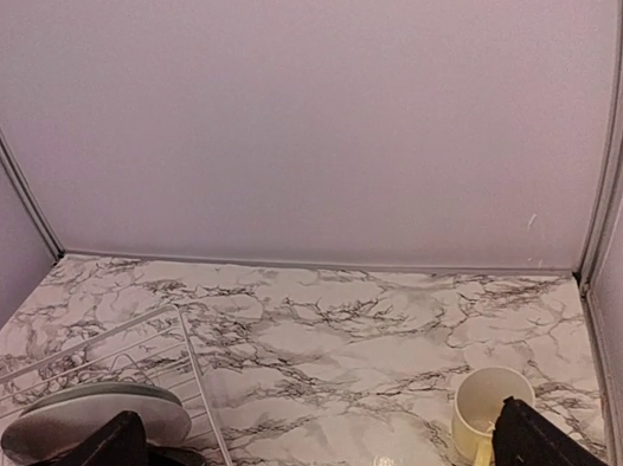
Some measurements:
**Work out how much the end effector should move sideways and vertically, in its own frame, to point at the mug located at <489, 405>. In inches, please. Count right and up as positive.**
(7.6, -9.9)

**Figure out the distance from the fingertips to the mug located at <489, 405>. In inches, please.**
14.8

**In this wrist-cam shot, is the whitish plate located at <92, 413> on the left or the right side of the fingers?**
left

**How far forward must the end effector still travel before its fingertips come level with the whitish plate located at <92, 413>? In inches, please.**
5.4

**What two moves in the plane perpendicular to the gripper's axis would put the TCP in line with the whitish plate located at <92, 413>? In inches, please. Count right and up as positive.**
(-7.6, -7.3)

